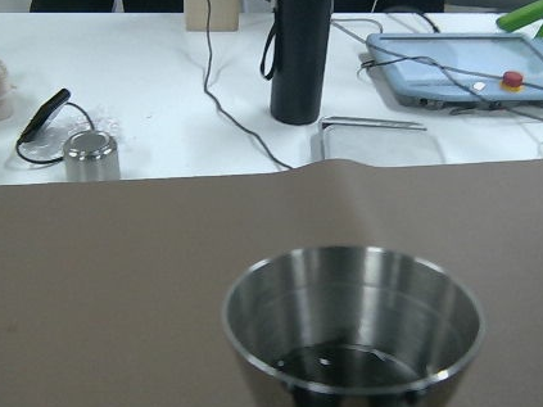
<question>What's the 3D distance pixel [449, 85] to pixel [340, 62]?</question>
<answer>200 mm</answer>
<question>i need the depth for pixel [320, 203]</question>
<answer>494 mm</answer>
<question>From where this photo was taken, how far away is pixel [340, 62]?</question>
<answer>987 mm</answer>
